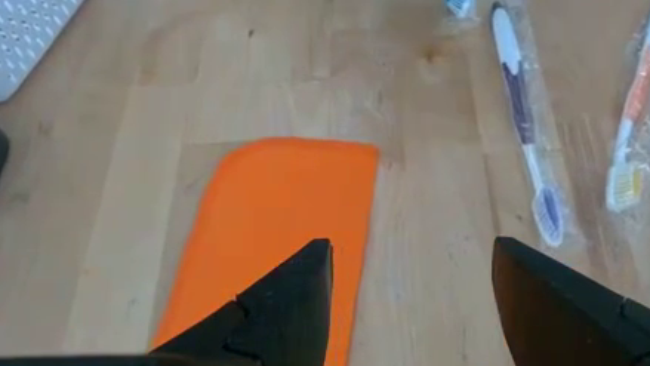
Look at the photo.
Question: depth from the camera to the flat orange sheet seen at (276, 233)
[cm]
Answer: It's about 27.4 cm away.

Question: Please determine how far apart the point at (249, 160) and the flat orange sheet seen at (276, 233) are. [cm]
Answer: Best guess: 5.2 cm.

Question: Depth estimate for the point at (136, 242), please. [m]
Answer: I'd say 0.287 m.

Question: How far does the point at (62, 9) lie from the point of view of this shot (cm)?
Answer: I'd estimate 36.4 cm.

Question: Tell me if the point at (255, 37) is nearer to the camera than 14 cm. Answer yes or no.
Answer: no

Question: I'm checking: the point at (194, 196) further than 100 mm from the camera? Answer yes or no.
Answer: yes

